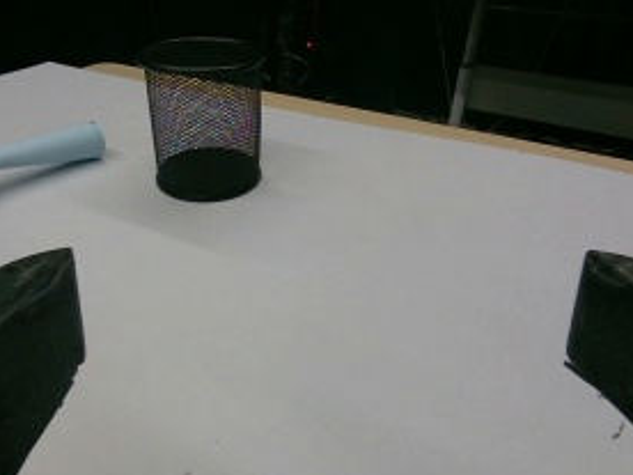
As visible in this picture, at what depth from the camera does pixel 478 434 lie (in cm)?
21.6

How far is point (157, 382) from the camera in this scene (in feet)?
0.741

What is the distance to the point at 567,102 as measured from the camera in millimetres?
1593

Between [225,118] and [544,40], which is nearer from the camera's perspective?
[225,118]

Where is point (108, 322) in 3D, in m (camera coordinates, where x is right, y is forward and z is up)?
(-0.110, 0.255, -0.045)

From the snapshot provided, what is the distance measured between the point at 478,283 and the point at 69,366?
0.259m

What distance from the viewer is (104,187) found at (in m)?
0.372

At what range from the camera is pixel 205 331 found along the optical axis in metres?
0.254

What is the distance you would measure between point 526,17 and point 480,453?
1741 millimetres

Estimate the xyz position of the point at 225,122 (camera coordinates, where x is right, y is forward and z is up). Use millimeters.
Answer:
(-62, 333, 78)

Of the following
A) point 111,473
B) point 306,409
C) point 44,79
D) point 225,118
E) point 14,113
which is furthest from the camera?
point 44,79

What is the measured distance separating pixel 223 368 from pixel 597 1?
178.0 cm

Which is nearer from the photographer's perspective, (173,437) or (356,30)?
(173,437)

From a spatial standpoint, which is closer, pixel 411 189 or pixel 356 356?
pixel 356 356

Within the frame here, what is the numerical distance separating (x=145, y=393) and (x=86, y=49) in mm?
1543

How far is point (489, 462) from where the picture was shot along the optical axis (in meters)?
0.205

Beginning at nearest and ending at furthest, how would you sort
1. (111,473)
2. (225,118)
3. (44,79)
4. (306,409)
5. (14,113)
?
(111,473) → (306,409) → (225,118) → (14,113) → (44,79)

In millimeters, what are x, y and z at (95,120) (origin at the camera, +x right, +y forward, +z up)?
(-223, 483, 118)

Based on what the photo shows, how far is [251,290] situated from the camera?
28.4 centimetres

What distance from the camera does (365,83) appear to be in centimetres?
194.4

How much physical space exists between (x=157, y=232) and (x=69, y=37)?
139.1cm

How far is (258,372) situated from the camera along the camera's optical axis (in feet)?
0.769

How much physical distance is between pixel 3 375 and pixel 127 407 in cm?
16.7
